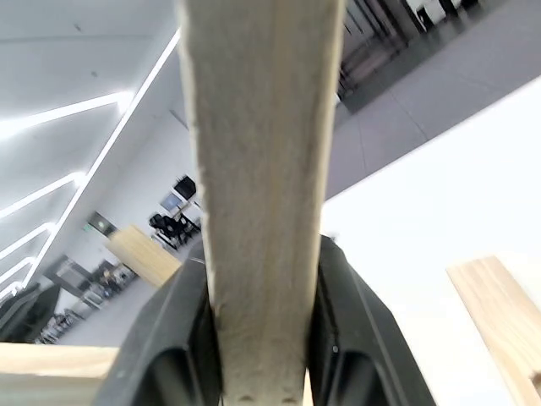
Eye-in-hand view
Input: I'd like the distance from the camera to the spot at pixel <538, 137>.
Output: About 288 millimetres from the camera.
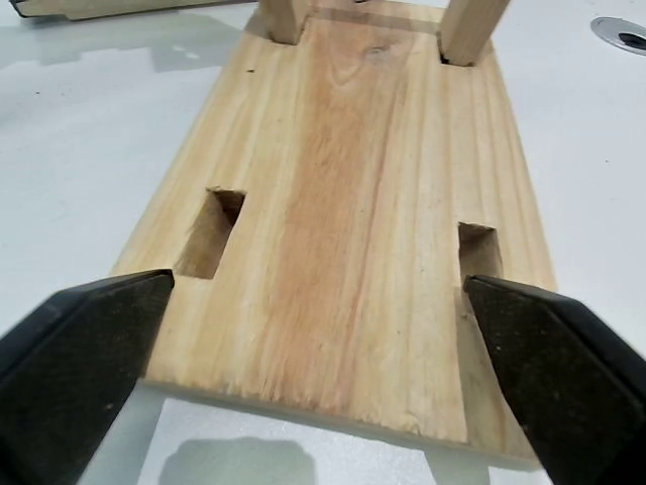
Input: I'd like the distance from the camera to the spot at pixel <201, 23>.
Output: About 236 millimetres from the camera.
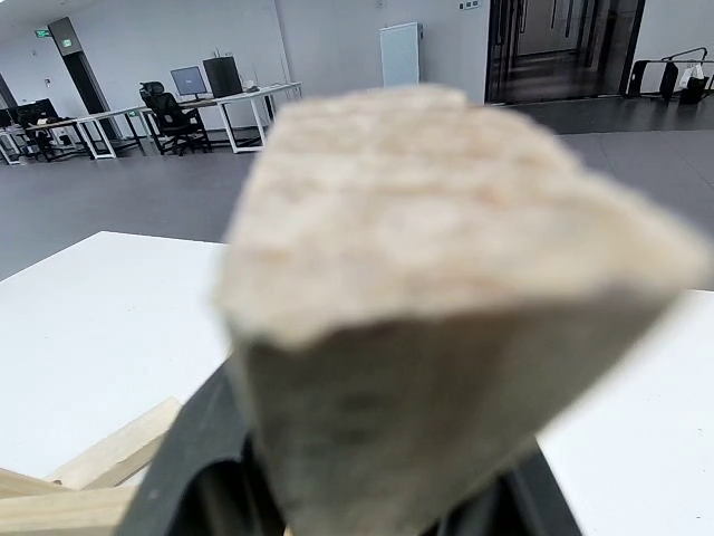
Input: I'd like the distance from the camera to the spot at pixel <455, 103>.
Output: About 61 millimetres from the camera.
